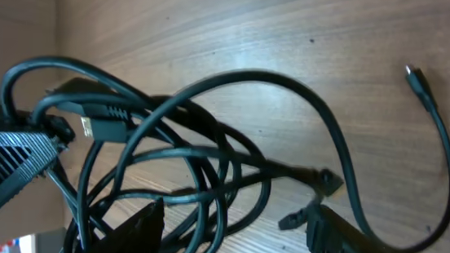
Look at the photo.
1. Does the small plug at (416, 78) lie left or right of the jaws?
right
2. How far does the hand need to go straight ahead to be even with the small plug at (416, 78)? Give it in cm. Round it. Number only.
16
